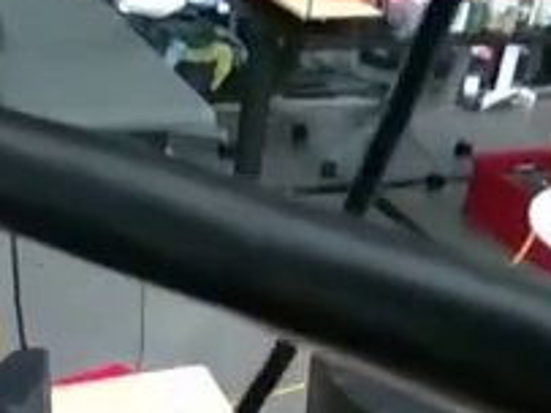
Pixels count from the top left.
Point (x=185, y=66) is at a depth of 10 ft.
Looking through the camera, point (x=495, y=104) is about 13 ft away.
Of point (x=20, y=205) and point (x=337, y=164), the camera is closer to point (x=20, y=205).
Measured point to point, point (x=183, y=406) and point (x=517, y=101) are 11 ft apart.
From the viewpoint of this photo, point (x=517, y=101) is 13 ft away.
